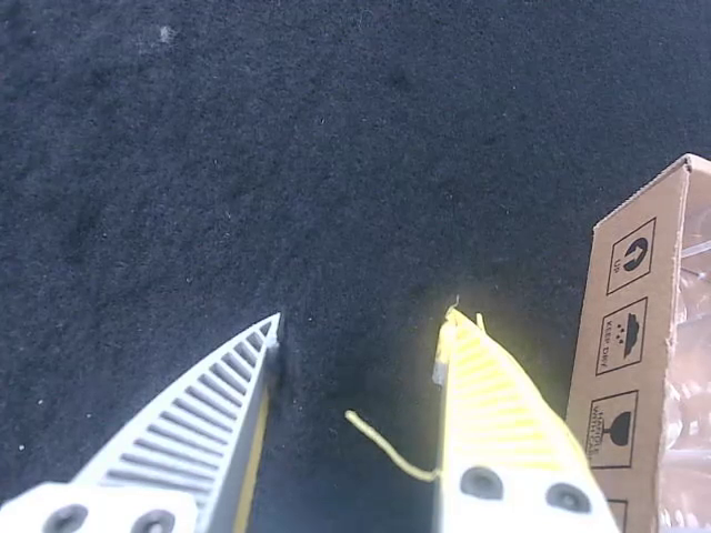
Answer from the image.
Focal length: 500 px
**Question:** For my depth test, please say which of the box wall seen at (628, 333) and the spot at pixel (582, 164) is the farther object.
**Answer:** I think the spot at pixel (582, 164).

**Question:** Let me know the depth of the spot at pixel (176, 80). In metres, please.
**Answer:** Maybe 0.217 m.

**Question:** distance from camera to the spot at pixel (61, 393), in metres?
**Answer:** The spot at pixel (61, 393) sits about 0.161 m away.

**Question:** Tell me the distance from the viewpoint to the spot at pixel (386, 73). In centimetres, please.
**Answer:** Roughly 23.9 cm from the viewpoint.

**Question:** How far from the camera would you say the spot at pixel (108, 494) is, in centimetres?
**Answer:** Around 6.8 cm.

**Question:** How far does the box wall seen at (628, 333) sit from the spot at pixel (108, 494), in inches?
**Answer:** Estimated: 6.2 in.

